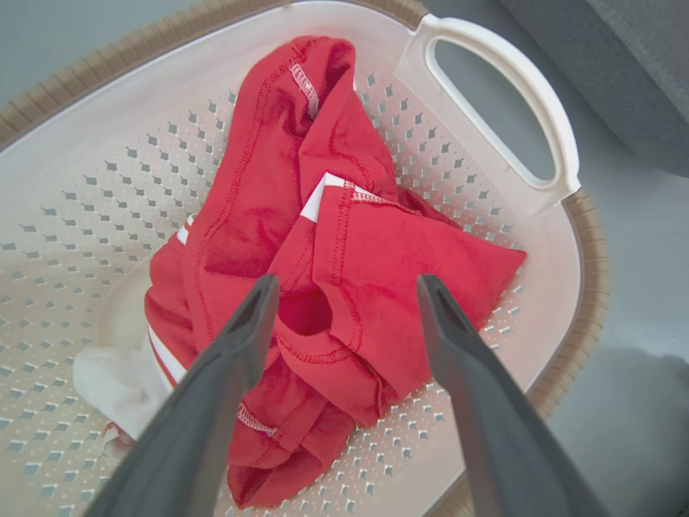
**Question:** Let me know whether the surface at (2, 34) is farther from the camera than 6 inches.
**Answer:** Yes

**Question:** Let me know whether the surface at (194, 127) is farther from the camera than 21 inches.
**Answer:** No

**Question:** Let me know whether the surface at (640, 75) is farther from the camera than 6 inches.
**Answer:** Yes

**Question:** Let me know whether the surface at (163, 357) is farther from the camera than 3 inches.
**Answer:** Yes

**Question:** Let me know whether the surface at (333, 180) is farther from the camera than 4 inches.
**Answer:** Yes

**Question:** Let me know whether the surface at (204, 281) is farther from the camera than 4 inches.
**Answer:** Yes

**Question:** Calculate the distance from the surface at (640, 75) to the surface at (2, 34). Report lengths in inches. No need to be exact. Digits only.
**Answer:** 20

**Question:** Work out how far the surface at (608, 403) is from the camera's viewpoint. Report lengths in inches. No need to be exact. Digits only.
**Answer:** 13

